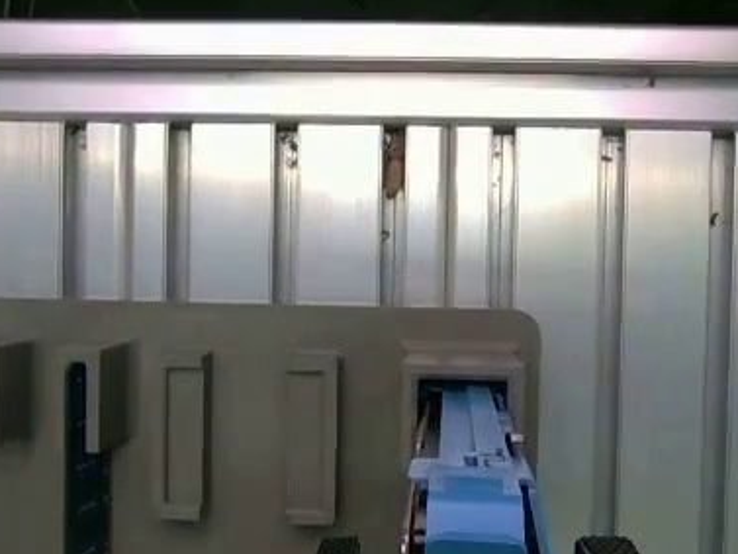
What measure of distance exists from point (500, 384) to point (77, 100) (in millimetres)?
187

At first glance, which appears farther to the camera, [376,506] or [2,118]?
[2,118]

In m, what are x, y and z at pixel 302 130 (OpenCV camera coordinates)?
(-0.024, -0.054, 0.288)

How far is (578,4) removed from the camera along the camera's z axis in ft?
3.54

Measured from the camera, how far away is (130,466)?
29.0 cm

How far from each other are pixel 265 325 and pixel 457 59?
0.12 meters

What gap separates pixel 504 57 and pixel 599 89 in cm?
3.7

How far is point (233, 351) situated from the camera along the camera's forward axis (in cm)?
28.4

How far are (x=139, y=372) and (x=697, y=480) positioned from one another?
0.21 metres

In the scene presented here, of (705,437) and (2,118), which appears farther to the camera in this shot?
(2,118)

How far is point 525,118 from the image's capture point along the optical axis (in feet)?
0.92

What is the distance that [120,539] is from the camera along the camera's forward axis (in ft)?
0.95

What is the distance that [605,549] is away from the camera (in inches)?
5.59

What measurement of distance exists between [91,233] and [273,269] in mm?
70

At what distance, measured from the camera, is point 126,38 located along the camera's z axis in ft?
0.96

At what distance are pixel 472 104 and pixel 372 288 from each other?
0.08 meters

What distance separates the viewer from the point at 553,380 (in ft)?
0.93

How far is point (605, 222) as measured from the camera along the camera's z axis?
28.2 centimetres

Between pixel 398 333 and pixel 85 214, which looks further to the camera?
pixel 85 214

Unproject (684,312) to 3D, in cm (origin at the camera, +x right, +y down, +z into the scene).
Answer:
(11.6, 1.3, 27.8)

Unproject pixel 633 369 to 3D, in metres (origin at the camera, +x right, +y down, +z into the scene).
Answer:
(0.097, 0.034, 0.280)
